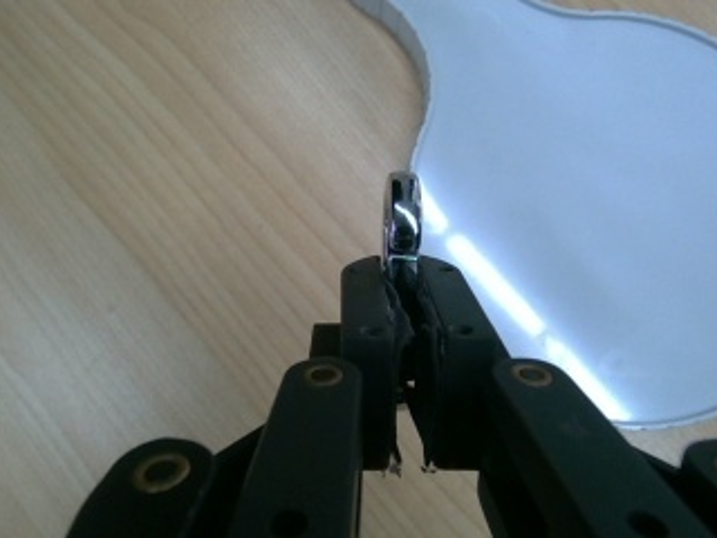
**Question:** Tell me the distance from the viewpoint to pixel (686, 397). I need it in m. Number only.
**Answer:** 0.182

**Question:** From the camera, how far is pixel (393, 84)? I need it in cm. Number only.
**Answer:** 21.5

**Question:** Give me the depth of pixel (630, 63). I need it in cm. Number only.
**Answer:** 20.3

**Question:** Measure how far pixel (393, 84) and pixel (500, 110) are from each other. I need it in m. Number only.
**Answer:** 0.049

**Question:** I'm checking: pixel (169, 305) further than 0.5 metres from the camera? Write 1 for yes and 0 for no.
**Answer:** 0

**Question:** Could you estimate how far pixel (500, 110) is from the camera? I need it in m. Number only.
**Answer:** 0.201

